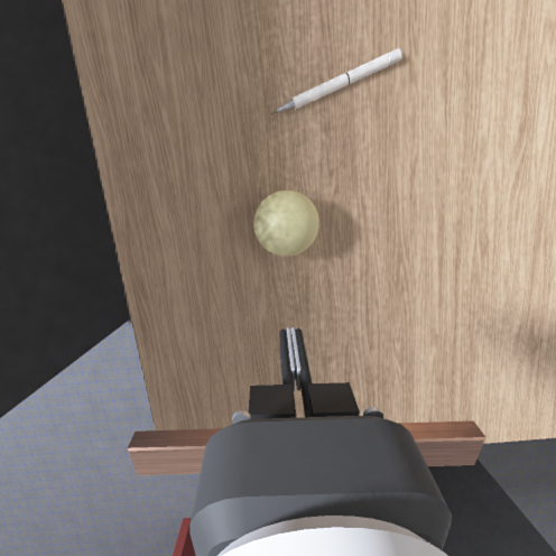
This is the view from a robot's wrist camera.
Question: What's the z-distance of the pen located at column 342, row 81 from the camera?
Options: 25 centimeters | 16 centimeters
Answer: 25 centimeters

Question: What's the z-distance of the ball located at column 286, row 223 from the camera?
Options: 22 centimeters | 12 centimeters
Answer: 22 centimeters

Question: What's the z-distance of the surface at column 145, row 365 from the camera?
Options: 52 centimeters | 31 centimeters
Answer: 31 centimeters

Question: What's the z-distance of the surface at column 429, row 85 from the camera?
Options: 18 centimeters | 26 centimeters | 13 centimeters
Answer: 26 centimeters

Question: What's the z-distance of the surface at column 290, row 307 from the camera?
Options: 19 centimeters | 48 centimeters | 76 centimeters | 30 centimeters
Answer: 30 centimeters

